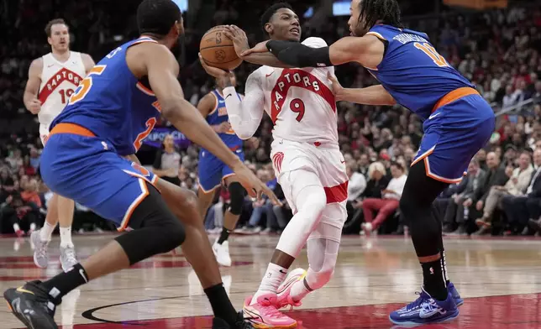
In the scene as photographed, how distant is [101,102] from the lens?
4113mm

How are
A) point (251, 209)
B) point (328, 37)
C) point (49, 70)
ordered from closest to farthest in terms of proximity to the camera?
point (49, 70)
point (251, 209)
point (328, 37)

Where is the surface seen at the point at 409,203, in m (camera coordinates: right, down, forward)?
(0.81, 0.23, 4.93)

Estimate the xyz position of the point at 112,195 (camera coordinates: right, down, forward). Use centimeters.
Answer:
(-74, 14, 392)

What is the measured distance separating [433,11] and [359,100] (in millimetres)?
22437

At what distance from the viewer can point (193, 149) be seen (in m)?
22.1

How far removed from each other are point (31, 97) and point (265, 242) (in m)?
6.16

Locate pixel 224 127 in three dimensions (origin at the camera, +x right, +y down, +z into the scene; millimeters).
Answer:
(-532, -435, 9781)

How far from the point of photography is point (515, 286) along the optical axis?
6508 mm

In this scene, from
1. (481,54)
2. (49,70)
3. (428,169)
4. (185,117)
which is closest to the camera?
(185,117)

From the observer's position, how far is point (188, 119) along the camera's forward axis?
12.7 feet

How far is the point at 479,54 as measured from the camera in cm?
2238

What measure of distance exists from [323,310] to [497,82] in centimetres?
1576

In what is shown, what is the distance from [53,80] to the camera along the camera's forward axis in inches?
339

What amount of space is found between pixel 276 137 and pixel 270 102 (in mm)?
239

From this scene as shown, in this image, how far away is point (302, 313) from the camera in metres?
5.25

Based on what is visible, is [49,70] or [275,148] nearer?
[275,148]

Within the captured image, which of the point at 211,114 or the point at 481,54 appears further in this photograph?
the point at 481,54

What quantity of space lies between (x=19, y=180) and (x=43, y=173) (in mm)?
16602

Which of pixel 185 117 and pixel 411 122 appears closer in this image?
pixel 185 117

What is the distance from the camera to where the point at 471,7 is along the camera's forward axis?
1988 cm

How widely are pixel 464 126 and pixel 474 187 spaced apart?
10.7 m

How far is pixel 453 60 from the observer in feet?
74.1
